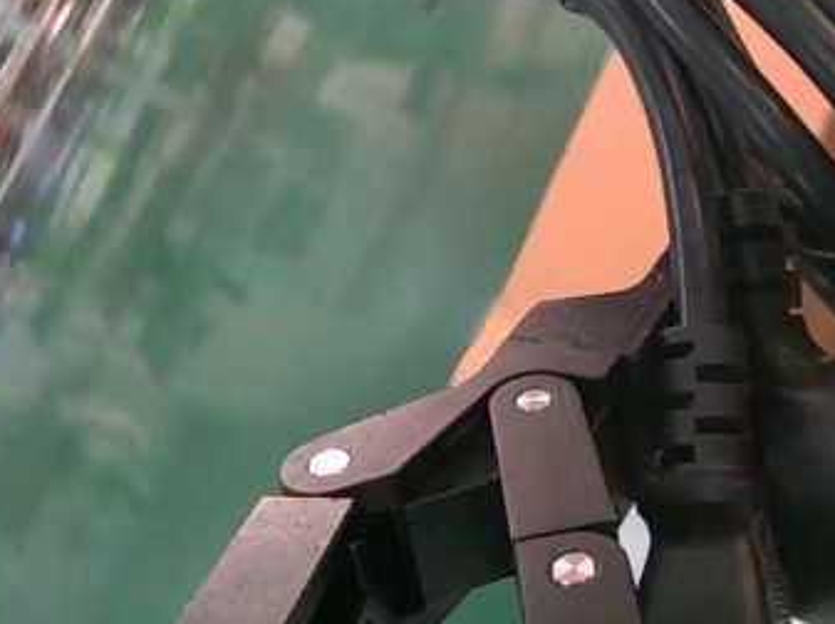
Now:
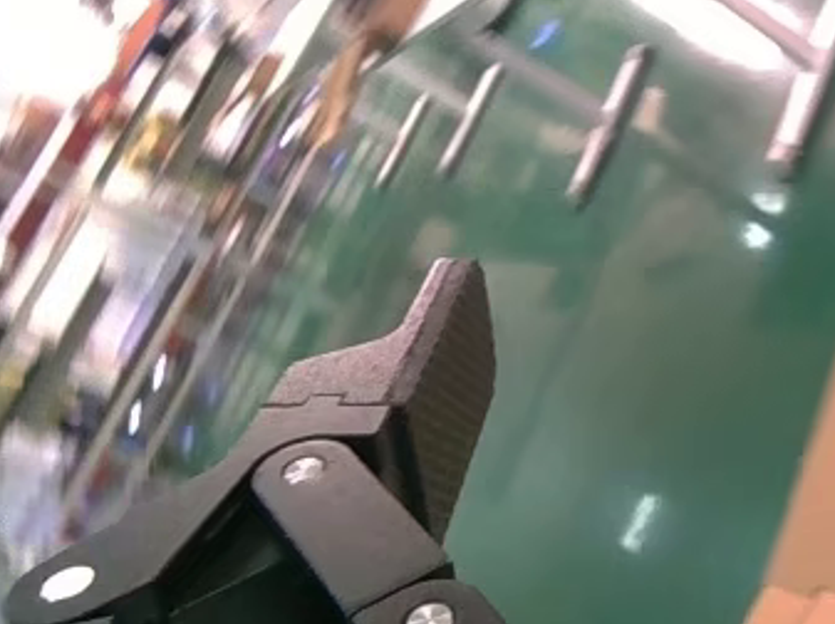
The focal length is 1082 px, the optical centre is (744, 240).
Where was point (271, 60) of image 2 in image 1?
out of view
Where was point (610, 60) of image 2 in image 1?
out of view
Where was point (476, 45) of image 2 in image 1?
out of view
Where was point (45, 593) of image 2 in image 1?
on the gripper
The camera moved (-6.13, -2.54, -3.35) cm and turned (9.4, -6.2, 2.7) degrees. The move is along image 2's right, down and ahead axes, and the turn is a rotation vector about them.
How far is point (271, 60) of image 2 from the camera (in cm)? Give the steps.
Match in image 1: out of view, so can't triangulate
Depth by eye ≈ 436.3 cm
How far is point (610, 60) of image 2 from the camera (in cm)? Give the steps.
Match in image 1: out of view, so can't triangulate
Depth by eye ≈ 321.2 cm
